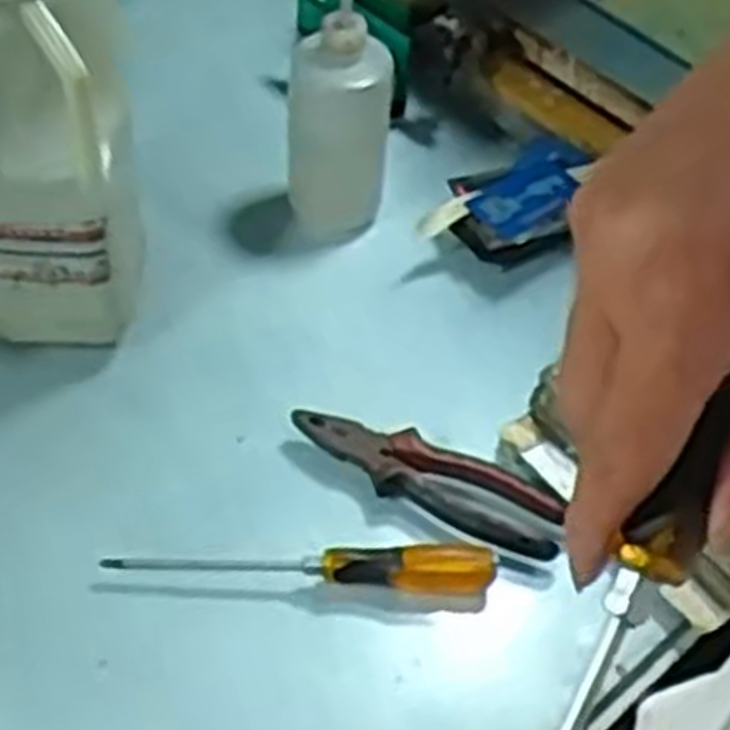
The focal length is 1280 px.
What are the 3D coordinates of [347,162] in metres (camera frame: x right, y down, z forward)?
(-0.013, -0.150, 0.958)

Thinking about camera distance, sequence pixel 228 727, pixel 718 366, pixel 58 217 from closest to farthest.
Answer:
pixel 718 366 → pixel 228 727 → pixel 58 217

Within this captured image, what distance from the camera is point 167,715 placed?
2.451 ft

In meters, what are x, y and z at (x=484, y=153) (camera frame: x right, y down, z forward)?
(0.100, -0.177, 1.089)

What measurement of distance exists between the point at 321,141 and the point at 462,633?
1.240 ft

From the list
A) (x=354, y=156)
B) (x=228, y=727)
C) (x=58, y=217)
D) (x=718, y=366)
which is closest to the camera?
(x=718, y=366)

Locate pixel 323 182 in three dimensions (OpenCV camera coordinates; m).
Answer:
(-0.031, -0.135, 0.963)

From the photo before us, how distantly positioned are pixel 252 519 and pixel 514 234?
30.5 cm

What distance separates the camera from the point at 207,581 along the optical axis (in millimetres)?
801

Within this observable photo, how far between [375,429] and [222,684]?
0.214 m

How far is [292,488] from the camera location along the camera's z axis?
85.3 centimetres

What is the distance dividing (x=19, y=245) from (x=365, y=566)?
30.6 cm

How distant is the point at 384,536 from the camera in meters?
0.819

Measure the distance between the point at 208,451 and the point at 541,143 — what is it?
378mm

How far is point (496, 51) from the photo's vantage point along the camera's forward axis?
3.486 feet

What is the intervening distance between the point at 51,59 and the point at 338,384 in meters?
0.290

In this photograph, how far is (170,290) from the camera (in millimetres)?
955

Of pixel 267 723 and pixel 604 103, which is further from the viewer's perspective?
pixel 604 103

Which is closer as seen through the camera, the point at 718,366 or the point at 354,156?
the point at 718,366

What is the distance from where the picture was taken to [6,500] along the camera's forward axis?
83.0cm

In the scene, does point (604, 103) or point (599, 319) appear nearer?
point (599, 319)

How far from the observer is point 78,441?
0.864 m

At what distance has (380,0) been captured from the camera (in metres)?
1.093
